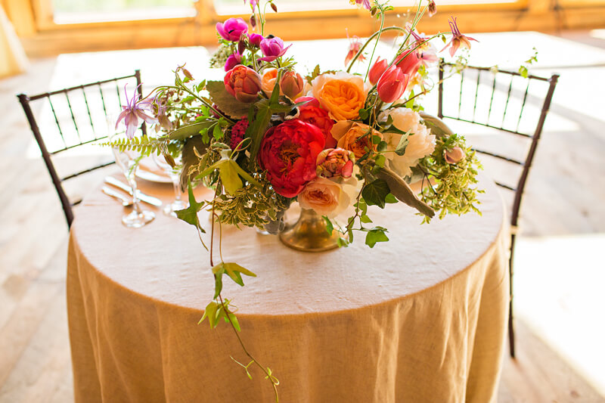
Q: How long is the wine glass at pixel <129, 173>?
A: Around 0.22 meters.
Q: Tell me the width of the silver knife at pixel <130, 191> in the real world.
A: Around 0.02 meters.
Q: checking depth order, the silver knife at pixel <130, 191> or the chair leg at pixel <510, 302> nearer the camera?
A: The silver knife.
